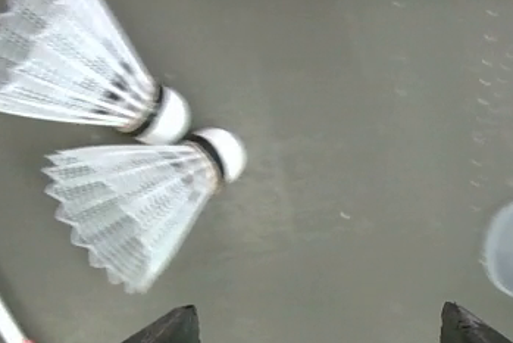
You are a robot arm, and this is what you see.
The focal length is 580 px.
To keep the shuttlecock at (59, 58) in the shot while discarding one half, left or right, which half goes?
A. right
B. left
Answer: A. right
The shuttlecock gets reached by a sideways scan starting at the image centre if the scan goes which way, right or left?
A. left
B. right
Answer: A. left
